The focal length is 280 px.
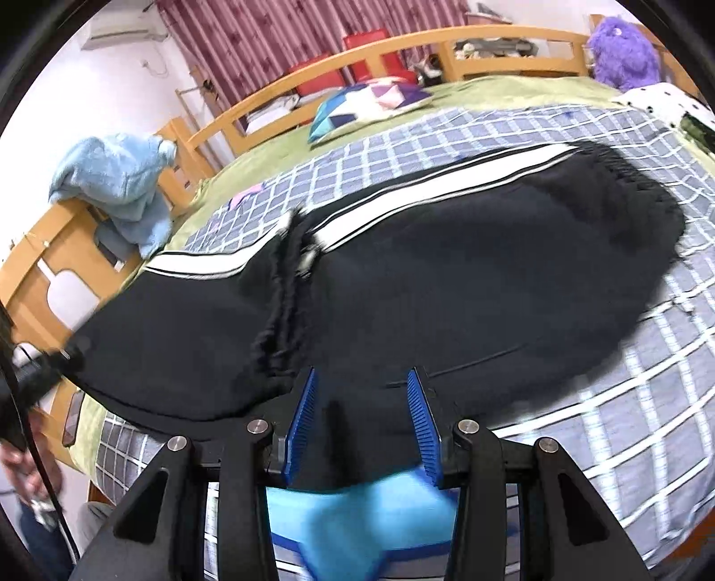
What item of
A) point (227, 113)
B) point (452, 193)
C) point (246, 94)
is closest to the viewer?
point (452, 193)

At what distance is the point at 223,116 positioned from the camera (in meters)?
0.841

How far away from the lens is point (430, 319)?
0.180 meters

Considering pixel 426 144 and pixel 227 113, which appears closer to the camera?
pixel 426 144

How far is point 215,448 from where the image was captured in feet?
0.225

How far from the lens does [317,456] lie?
0.456 ft

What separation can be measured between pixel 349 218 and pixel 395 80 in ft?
2.403

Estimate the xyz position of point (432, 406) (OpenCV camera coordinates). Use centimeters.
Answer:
(2.4, 3.5, 8.7)

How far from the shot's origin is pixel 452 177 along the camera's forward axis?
24.0 cm

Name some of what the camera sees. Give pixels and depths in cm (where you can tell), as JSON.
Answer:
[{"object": "light blue towel", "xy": [121, 179]}, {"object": "wooden bed rail", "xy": [404, 42]}, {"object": "purple plush toy", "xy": [626, 54]}, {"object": "grey checked quilt", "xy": [626, 402]}, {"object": "patterned pillow", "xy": [367, 103], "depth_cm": 61.1}]

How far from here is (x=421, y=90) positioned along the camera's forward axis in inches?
22.91

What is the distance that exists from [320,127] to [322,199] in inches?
16.98

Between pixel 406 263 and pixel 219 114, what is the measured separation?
2750 mm

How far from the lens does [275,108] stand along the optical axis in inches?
61.40

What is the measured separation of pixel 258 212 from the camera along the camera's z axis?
1.424ft

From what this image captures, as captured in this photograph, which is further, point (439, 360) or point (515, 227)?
point (515, 227)

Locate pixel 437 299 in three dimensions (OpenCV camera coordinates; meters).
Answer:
(0.052, -0.004, 0.187)

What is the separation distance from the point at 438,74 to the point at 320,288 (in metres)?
1.902
